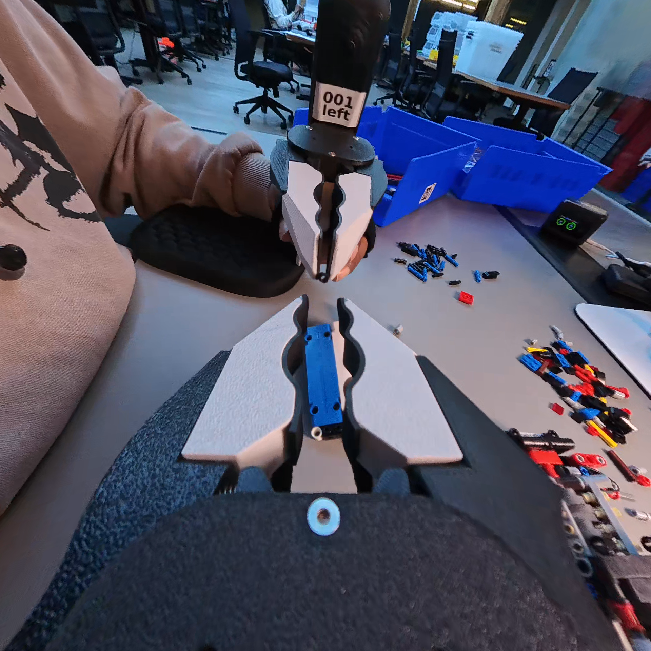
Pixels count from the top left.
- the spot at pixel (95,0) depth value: 223.3 cm
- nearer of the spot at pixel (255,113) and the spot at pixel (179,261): The spot at pixel (179,261)
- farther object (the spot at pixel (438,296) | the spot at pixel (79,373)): The spot at pixel (438,296)
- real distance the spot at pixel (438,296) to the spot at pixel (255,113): 385.3 cm
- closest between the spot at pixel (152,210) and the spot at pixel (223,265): The spot at pixel (223,265)
